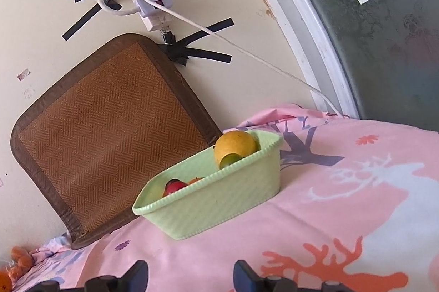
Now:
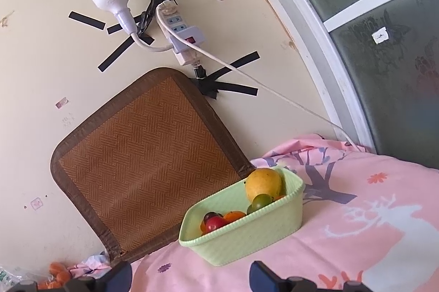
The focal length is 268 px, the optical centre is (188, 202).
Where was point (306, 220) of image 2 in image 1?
[285, 185]
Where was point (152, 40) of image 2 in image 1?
[119, 6]
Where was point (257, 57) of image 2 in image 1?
[231, 23]
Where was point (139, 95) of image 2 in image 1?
[102, 63]
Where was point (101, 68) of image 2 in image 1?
[65, 37]
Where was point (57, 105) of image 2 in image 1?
[19, 77]
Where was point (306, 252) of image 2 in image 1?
[286, 218]
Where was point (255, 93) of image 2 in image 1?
[228, 60]
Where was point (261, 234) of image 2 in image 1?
[230, 198]
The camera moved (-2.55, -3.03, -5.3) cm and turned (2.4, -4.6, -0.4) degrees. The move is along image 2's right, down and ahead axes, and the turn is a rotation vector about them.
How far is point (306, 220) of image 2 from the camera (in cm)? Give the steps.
Match in image 1: (285, 185)
Lens distortion: too large to triangulate
Estimated depth ~ 32.1 cm
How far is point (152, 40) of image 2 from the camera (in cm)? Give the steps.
Match in image 1: (119, 6)
Lens distortion: too large to triangulate
Estimated depth ~ 52.3 cm
